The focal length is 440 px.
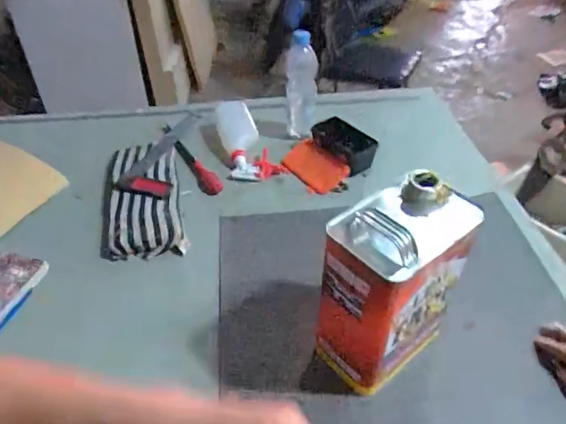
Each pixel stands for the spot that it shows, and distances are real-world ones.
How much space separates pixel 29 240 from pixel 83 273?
15.4 centimetres

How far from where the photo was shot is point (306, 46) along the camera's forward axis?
3.111ft

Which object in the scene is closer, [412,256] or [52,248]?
[412,256]

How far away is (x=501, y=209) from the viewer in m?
0.791

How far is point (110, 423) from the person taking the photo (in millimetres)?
310

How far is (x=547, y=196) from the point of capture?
6.339 feet

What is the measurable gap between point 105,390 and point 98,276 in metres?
0.707

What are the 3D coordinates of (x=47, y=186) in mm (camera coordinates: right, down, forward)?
(-541, -59, 1002)

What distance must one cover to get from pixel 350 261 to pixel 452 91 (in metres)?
2.454

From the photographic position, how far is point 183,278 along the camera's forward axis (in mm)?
944

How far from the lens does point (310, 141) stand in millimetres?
969

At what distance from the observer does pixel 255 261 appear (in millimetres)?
910

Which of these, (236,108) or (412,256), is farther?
(236,108)

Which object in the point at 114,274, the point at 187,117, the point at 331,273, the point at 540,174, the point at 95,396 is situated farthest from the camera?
the point at 540,174

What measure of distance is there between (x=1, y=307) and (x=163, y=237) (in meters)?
0.277

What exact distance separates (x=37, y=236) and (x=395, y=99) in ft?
3.100

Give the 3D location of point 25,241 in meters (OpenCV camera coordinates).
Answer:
(-0.589, 0.067, 0.996)

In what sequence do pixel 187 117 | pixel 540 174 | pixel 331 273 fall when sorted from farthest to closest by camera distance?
pixel 540 174, pixel 187 117, pixel 331 273

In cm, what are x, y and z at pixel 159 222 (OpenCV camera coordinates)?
(-22.6, 2.0, 80.7)

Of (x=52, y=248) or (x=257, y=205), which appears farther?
(x=52, y=248)

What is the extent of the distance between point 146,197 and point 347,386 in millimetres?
508

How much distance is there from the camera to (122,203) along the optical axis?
858mm

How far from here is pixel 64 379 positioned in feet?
1.108
